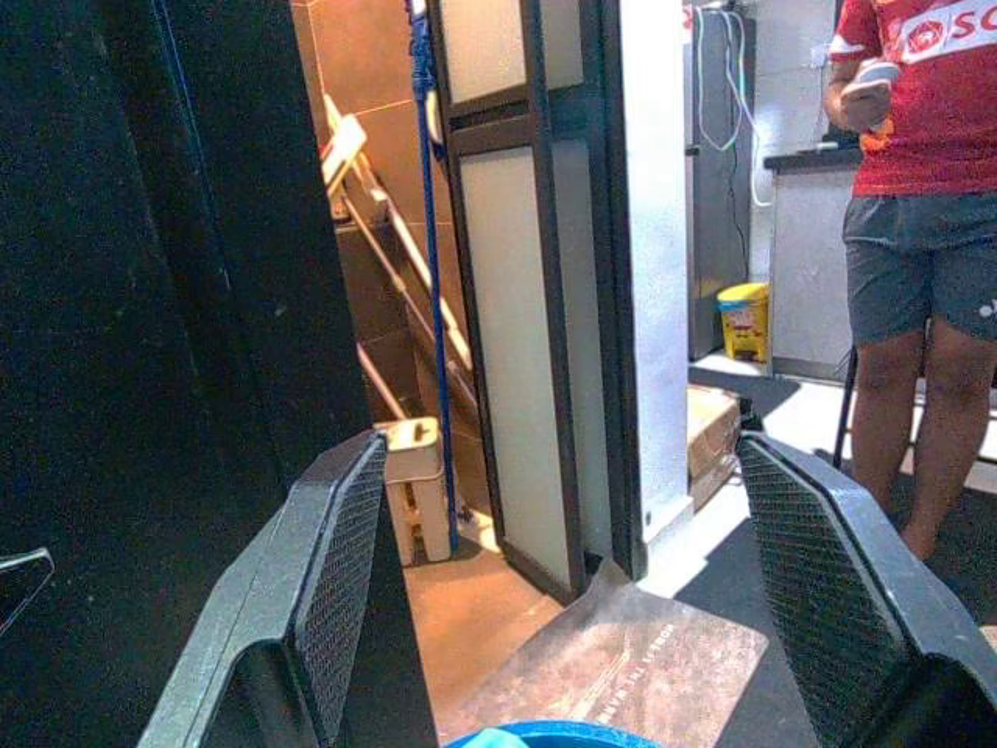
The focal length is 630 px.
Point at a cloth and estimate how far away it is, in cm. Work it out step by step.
Position in the image: (923, 253)
Edge pixels: (919, 197), (922, 328)
Span in the image = √((922 − 919)² + (328 − 197)²) = 131 px
Actual span ≈ 24.8 cm
Distance = focal length × actual span ÷ span in the image = 630 × 24.8 ÷ 131 = 119.3 cm
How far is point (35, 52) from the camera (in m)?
0.343
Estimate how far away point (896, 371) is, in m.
1.231
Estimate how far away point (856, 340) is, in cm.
128.7
